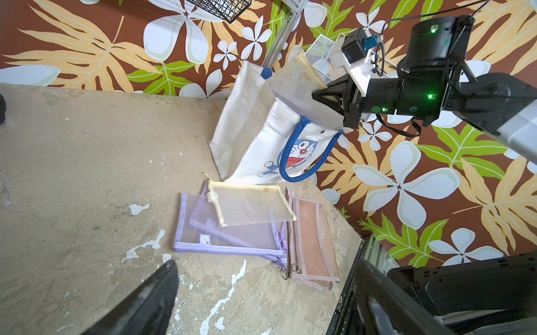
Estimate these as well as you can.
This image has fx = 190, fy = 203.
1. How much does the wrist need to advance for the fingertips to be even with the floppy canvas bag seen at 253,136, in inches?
12.9 inches from the fingertips.
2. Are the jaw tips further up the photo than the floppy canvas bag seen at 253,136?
No.
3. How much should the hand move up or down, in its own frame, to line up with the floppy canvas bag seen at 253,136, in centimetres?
It's 4.3 centimetres down in the gripper's frame.
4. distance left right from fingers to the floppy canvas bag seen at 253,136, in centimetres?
Close to 3.0 centimetres to the left.
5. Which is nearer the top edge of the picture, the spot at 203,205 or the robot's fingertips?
The spot at 203,205 is nearer the top of the picture than the robot's fingertips.
